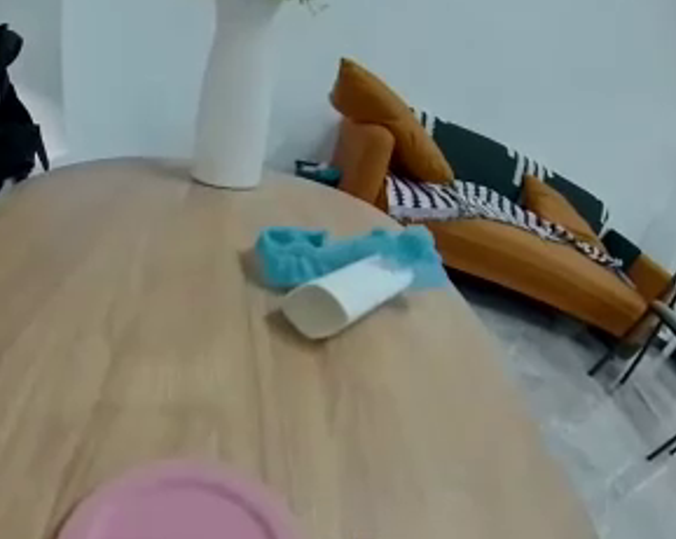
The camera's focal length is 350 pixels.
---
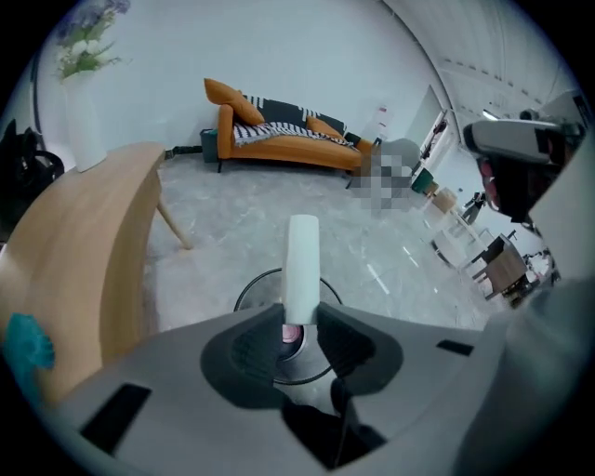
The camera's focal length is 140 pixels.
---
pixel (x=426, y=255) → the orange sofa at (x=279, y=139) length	1686 mm
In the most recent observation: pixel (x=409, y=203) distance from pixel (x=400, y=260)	1820 mm
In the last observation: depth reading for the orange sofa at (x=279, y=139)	1001 mm
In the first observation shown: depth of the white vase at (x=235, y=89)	416 mm
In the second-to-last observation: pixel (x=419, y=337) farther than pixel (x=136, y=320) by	89 mm
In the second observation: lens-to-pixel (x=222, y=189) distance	910 mm
